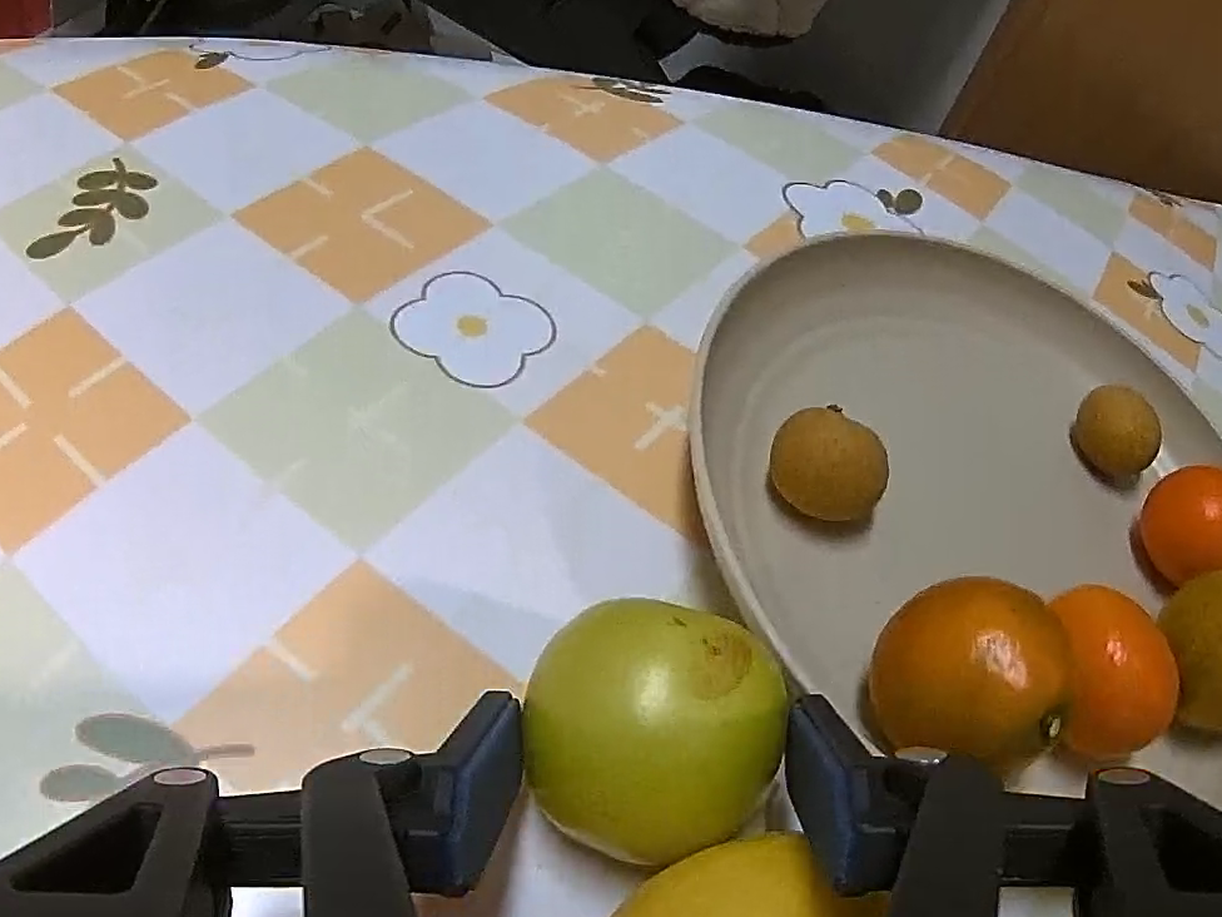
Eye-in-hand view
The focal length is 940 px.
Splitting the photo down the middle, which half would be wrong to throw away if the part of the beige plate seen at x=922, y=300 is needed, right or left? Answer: right
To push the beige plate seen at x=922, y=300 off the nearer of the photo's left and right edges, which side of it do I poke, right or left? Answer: left
